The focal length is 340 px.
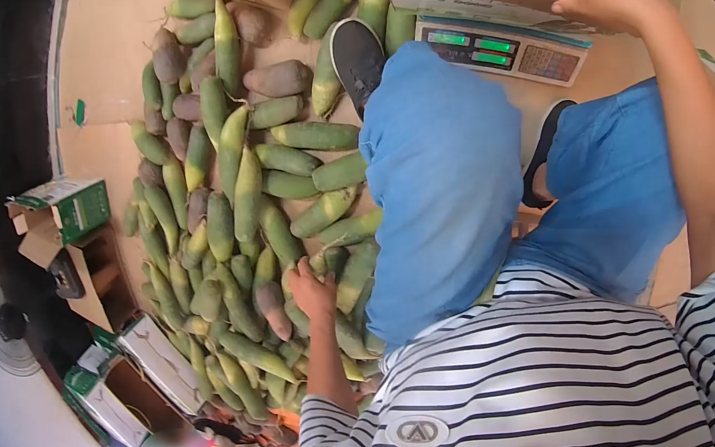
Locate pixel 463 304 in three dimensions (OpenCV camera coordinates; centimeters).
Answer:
(10.9, 8.9, 33.7)

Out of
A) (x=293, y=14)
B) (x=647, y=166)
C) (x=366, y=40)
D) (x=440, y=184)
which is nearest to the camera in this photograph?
(x=440, y=184)

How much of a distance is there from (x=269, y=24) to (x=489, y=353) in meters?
0.73

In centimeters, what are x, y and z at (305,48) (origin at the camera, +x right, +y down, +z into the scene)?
(-12.4, -36.4, 63.9)

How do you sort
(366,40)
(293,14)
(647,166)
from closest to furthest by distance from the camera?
(647,166)
(366,40)
(293,14)

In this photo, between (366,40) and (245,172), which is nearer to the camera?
(366,40)

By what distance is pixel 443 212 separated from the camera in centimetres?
22.0

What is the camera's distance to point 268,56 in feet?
2.18

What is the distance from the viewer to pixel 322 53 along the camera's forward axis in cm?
58.7

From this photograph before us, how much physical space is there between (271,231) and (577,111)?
0.67m

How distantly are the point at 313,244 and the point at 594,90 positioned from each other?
71.0cm

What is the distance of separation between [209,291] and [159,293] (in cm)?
24.3

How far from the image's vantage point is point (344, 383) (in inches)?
19.23

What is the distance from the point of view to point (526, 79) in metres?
0.56

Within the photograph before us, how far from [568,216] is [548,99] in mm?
332

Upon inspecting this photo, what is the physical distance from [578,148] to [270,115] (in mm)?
564

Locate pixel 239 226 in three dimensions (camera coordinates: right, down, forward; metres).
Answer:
(-0.262, 0.011, 0.709)

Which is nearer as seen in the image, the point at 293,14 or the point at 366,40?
the point at 366,40

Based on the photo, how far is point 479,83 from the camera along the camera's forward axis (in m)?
0.20

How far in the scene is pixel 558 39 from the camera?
0.44m

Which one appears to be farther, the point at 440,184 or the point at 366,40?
the point at 366,40

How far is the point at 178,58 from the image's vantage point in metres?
0.64

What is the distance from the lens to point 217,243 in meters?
0.74
